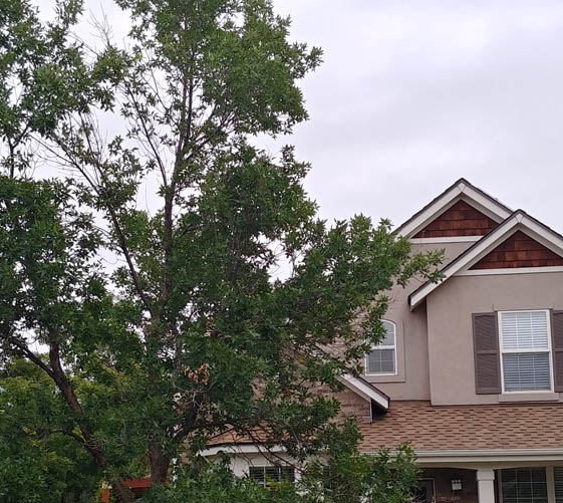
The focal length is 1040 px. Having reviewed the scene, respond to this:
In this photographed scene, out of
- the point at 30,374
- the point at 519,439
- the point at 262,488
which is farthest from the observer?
the point at 30,374

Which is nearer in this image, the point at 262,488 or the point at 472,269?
the point at 262,488

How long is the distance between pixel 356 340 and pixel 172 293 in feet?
7.50

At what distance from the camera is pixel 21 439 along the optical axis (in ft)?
37.3

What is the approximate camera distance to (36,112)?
37.4 ft

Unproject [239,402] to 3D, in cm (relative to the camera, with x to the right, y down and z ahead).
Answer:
(-44, 156, 1071)

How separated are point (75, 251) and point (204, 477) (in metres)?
3.15

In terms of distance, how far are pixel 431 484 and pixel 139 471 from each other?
804 cm

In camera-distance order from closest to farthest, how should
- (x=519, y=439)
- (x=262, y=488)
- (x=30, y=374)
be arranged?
(x=262, y=488)
(x=519, y=439)
(x=30, y=374)

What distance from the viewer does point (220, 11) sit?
12.5 m

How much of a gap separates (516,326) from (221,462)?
30.7ft

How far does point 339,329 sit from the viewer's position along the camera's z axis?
12.0 meters

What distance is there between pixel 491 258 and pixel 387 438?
4.14 metres

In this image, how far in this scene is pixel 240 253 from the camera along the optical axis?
11828 millimetres

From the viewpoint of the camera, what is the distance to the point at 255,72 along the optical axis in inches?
447

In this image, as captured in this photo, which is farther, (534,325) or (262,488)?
(534,325)

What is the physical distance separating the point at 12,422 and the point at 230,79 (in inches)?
176

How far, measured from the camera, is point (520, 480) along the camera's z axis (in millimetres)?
18631

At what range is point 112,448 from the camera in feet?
36.3

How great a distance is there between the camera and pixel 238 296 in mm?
11111

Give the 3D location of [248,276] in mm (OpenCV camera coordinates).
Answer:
(-378, 287, 11827)

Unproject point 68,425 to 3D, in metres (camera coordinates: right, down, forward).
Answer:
(-2.44, 1.99, 11.73)

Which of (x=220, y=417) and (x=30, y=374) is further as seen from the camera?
(x=30, y=374)
